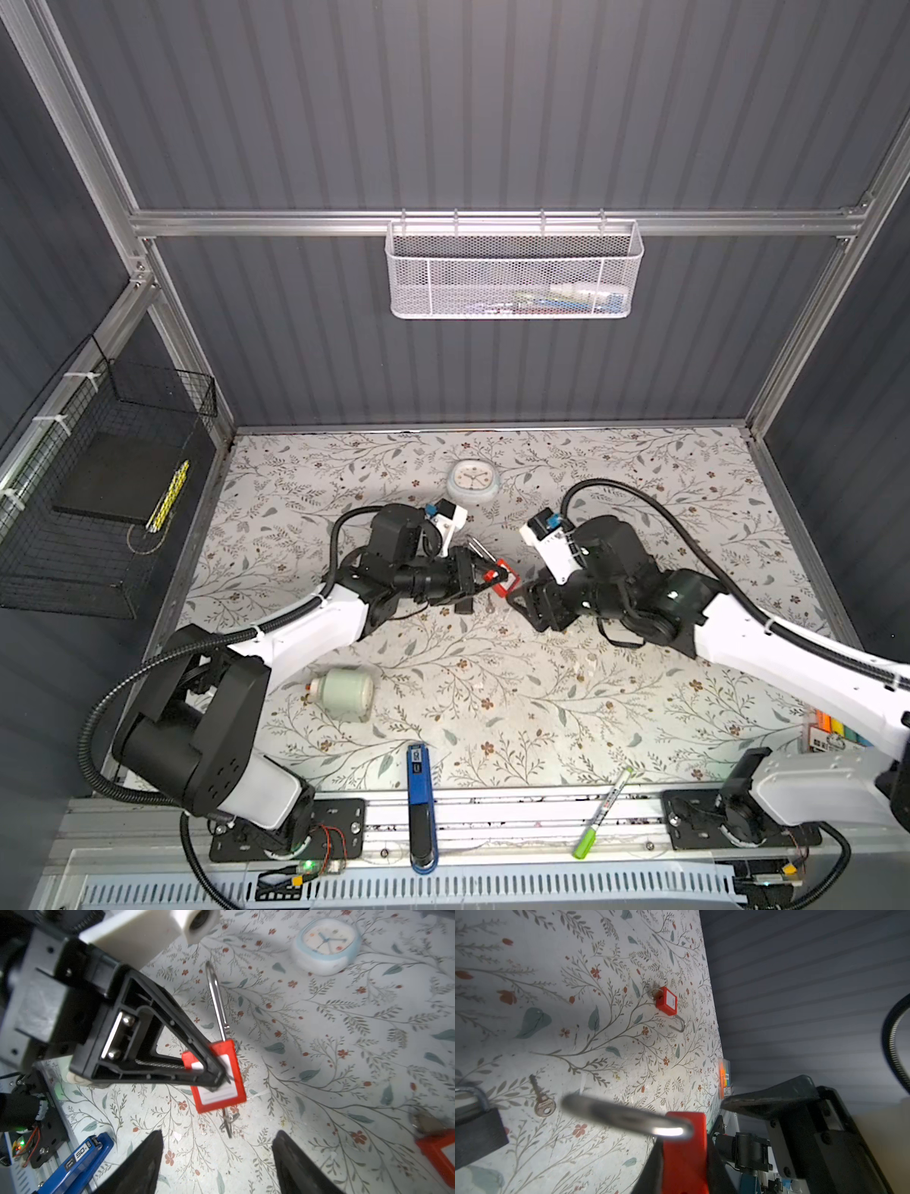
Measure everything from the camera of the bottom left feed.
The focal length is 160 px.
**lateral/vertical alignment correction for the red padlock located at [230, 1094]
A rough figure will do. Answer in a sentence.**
1 centimetre right and 1 centimetre up should do it.

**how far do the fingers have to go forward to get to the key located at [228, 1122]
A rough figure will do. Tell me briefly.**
11 centimetres along the approach axis.

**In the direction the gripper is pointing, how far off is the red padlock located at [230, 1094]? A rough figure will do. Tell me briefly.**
Around 3 centimetres forward.

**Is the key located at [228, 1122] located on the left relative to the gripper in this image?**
no

